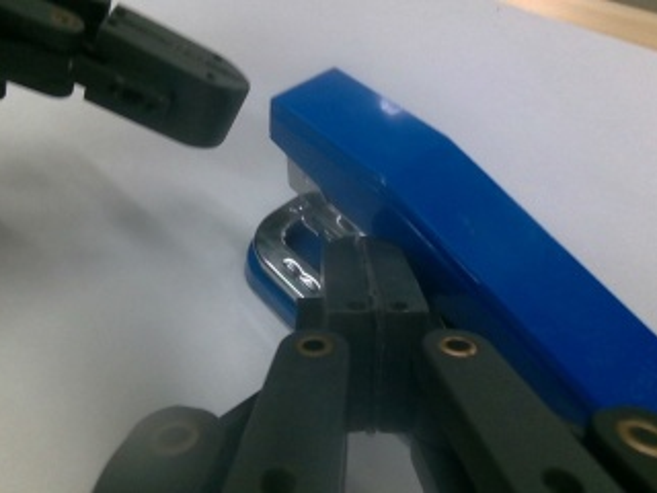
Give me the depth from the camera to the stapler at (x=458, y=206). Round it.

I'd say 9 centimeters.

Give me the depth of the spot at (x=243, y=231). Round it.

I'd say 16 centimeters.

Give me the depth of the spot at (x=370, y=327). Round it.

I'd say 7 centimeters.

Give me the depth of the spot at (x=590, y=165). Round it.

I'd say 18 centimeters.

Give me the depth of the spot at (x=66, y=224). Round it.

I'd say 17 centimeters.

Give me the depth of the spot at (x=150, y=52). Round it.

I'd say 11 centimeters.

